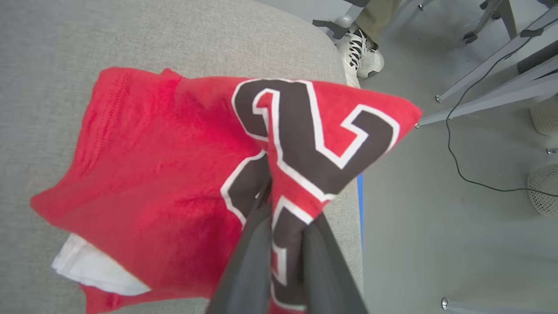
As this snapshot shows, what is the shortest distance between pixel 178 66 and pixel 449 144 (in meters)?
1.314

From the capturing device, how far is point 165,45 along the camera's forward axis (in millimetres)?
216

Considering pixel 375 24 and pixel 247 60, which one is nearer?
pixel 247 60

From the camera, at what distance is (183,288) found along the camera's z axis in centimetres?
14.5

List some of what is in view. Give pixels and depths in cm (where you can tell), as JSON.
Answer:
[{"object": "thin black cable", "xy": [459, 172]}, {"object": "grey fabric-covered table", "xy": [43, 52], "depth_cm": 17.3}, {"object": "grey floor", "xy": [414, 218], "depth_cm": 91.0}]

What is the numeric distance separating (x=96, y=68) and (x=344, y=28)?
55.5 centimetres

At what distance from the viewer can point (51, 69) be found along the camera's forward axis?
0.172 metres

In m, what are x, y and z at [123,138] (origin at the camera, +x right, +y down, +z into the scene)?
(-0.120, -0.014, 0.164)

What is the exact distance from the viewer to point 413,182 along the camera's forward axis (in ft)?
3.120

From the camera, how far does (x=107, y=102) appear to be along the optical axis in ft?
0.532

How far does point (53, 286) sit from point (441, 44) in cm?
175.2

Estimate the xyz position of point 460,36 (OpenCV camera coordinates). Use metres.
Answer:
(1.172, -0.774, 1.316)

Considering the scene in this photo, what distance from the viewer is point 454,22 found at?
1333 mm

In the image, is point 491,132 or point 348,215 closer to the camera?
point 348,215

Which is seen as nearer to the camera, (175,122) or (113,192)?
(113,192)

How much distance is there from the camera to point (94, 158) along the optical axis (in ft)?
0.514

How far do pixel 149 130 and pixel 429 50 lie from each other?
1.516 meters

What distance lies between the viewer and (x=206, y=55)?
0.231 m
